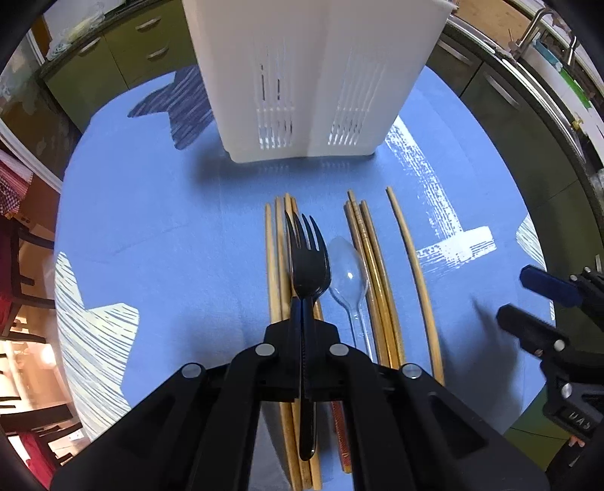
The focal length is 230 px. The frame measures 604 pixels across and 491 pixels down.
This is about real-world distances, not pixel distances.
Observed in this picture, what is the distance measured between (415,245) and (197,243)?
0.173 m

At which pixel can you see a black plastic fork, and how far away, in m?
(308,257), 0.130 m

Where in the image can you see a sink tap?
(535, 27)

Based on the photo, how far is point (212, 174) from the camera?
0.183 metres

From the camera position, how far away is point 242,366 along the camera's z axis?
0.226 feet

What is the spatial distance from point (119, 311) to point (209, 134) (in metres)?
0.182

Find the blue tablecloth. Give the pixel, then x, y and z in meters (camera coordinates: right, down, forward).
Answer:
(170, 226), at (-0.106, -0.017, 0.167)

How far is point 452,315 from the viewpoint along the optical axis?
6.31 inches

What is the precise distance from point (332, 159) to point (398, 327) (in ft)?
0.490

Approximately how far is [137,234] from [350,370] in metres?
0.190

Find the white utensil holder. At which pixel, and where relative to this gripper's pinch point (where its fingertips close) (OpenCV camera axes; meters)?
(302, 76), offset (0.001, -0.133, -0.023)

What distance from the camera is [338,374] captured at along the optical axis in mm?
72

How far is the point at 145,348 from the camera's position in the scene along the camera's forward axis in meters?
0.138

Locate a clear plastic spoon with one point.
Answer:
(347, 275)

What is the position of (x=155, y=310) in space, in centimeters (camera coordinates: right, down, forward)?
(-11.0, 4.8, 14.7)

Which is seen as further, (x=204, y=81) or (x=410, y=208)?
(x=410, y=208)

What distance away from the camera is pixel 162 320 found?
0.478 ft

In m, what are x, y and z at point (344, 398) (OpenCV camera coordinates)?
(0.014, 0.049, 0.063)

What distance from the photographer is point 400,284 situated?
165 millimetres

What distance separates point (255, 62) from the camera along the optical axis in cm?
9.4

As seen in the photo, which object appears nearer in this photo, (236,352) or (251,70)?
(251,70)

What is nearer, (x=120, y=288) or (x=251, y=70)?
(x=251, y=70)
